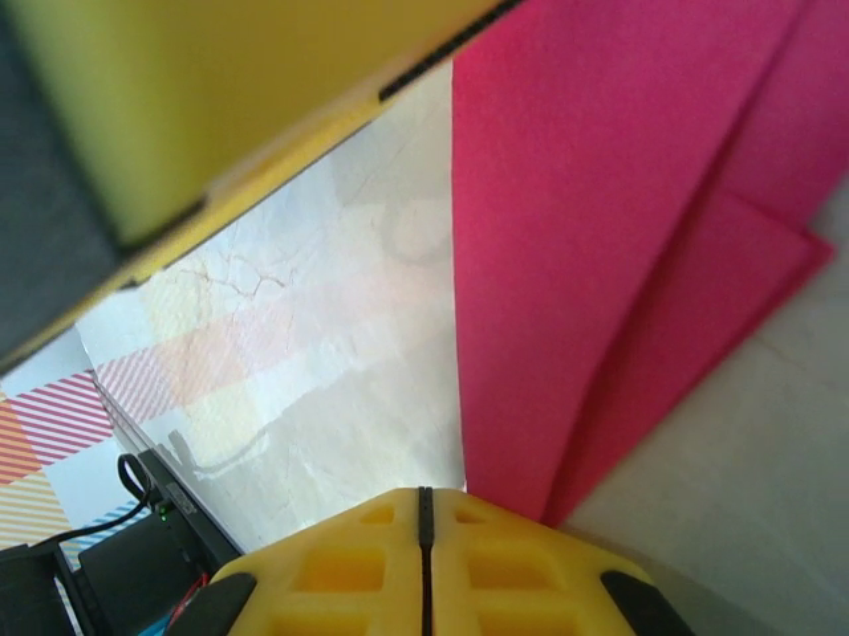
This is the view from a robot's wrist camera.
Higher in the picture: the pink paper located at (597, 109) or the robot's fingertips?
The pink paper located at (597, 109).
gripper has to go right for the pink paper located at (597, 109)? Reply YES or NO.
YES.
